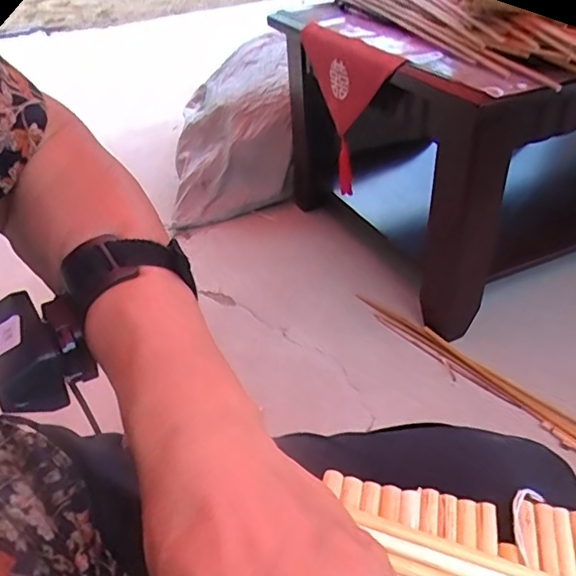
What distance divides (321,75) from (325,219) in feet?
1.477

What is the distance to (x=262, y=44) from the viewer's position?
1.662m

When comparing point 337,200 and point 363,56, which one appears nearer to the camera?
point 363,56

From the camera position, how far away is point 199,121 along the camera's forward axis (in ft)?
4.971

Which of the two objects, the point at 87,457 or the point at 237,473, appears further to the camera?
the point at 87,457

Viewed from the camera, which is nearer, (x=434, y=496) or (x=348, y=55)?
(x=434, y=496)

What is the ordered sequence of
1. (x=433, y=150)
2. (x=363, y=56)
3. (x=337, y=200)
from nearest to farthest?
1. (x=433, y=150)
2. (x=363, y=56)
3. (x=337, y=200)

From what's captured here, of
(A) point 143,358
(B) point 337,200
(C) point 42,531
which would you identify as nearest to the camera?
(A) point 143,358

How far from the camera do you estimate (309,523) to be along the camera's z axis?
0.597 ft

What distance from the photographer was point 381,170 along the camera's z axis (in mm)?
1202

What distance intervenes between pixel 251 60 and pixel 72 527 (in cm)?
153.9

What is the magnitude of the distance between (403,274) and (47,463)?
102.8cm

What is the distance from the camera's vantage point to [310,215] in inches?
57.51

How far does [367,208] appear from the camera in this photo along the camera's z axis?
4.020ft

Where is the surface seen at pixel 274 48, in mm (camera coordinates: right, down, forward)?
(-39, -705, 1602)

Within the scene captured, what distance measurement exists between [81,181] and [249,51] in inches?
59.00

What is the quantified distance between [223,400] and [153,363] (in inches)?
1.33

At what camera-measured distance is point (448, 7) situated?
0.957 metres

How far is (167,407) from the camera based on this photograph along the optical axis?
0.214 m

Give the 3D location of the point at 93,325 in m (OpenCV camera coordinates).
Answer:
(-0.089, 0.017, 0.250)

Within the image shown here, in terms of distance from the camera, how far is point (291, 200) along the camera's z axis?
4.935ft

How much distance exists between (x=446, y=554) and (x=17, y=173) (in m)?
0.279

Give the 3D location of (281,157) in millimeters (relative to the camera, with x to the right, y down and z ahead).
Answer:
(-17, -336, 1398)
